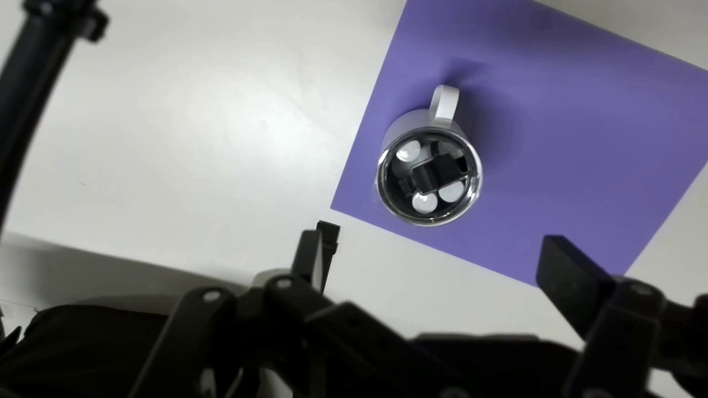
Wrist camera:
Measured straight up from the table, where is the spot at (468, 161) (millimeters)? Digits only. 99
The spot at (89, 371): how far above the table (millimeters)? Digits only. 135
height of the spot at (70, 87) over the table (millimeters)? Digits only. 0
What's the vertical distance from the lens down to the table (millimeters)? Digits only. 420
